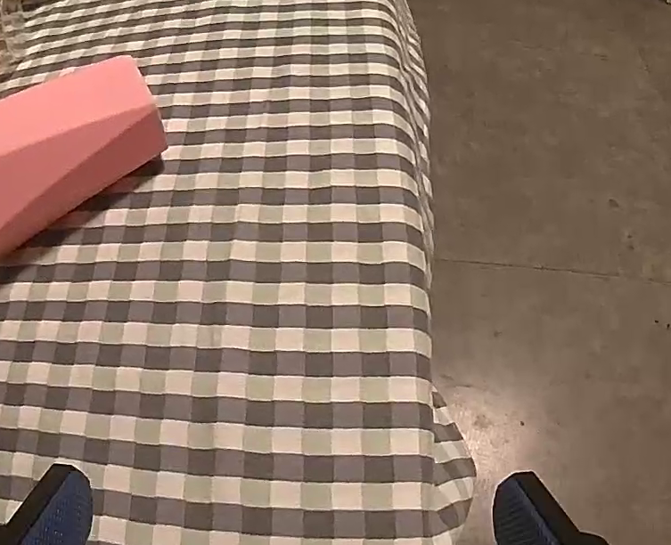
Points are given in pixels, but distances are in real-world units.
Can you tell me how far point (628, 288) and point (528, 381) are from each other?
0.820ft

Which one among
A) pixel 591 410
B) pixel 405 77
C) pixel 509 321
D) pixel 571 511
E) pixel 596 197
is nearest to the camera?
pixel 405 77

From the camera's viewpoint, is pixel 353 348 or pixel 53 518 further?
pixel 353 348

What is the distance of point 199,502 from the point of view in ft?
0.555

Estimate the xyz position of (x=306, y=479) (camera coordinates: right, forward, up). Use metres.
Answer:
(-0.009, 0.174, -0.069)

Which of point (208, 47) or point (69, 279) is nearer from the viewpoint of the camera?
point (69, 279)

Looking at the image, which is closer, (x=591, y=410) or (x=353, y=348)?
(x=353, y=348)

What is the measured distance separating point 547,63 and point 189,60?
1019 millimetres

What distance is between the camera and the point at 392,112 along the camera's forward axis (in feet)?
0.852

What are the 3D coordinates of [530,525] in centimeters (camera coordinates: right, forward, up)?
(3.7, 9.0, -4.6)

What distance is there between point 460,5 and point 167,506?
130.2 centimetres

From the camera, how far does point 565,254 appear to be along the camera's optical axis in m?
0.830

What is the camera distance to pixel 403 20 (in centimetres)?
34.8

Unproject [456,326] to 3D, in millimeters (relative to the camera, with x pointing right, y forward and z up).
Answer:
(174, 772, -75)

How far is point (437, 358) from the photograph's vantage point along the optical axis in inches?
29.43

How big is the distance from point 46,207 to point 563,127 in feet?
3.239

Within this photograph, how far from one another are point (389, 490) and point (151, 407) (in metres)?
0.090

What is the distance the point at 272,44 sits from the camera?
0.952 ft

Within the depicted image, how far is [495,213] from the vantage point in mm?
872

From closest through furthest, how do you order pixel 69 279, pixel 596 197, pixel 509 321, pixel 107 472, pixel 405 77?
pixel 107 472 → pixel 69 279 → pixel 405 77 → pixel 509 321 → pixel 596 197

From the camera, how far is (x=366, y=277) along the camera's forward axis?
0.213 m

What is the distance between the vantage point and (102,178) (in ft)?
0.723

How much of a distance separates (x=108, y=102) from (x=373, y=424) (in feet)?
0.536
